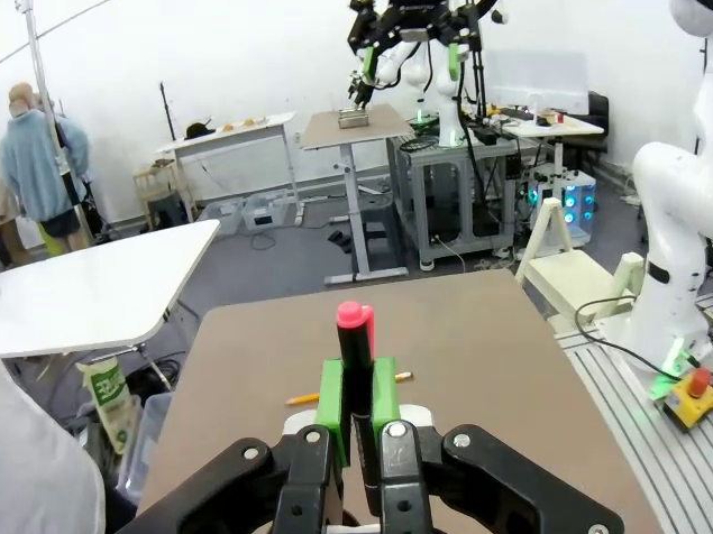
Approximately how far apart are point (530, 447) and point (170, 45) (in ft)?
13.789

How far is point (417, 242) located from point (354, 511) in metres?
2.112

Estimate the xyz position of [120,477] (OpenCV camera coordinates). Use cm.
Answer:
(-89.1, 78.7, 120.9)

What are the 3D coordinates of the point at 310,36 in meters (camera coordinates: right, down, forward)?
(-0.432, -2.166, 3.393)

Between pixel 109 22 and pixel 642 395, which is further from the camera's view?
pixel 109 22

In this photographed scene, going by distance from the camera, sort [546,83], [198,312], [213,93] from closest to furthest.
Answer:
[546,83] → [198,312] → [213,93]

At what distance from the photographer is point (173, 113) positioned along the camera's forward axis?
3602 mm

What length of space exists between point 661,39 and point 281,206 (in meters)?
3.450

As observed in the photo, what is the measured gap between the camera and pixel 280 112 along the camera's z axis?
146.84 inches

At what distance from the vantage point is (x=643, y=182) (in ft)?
1.789

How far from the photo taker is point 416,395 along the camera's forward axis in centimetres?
52.3

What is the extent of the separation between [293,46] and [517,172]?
2.483 m

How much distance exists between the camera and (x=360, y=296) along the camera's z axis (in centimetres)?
74.3

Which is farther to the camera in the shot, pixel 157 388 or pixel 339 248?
pixel 339 248

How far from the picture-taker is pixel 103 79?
329.5 centimetres

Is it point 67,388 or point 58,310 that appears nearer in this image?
point 58,310

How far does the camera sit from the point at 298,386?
0.568m

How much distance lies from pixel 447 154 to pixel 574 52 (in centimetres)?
96.6

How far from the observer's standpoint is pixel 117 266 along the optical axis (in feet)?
3.445

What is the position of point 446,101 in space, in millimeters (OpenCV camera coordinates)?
(482, -893, 2039)

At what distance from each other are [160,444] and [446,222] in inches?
88.11

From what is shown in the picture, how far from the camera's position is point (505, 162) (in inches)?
84.91

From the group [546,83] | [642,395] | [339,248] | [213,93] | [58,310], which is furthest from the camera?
[213,93]
